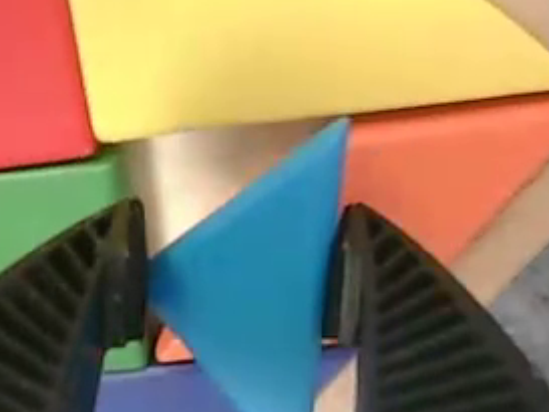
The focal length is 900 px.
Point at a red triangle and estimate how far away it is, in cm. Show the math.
Pixel: (439, 169)
Opposite edges: (463, 105), (479, 231)
Size in pixels = √((479 − 463)² + (231 − 105)²) = 127 px
Actual size ≈ 2.0 cm
Distance = focal length × actual size / size in pixels = 900 × 2.0 / 127 = 14.2 cm
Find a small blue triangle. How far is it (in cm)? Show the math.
Pixel: (238, 286)
Opposite edges: (152, 276), (323, 299)
Size in pixels = √((323 − 152)² + (299 − 276)²) = 173 px
Actual size ≈ 2.3 cm
Distance = focal length × actual size / size in pixels = 900 × 2.3 / 173 = 12.0 cm
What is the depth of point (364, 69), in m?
0.127
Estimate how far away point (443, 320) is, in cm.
10.2
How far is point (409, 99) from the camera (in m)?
0.129
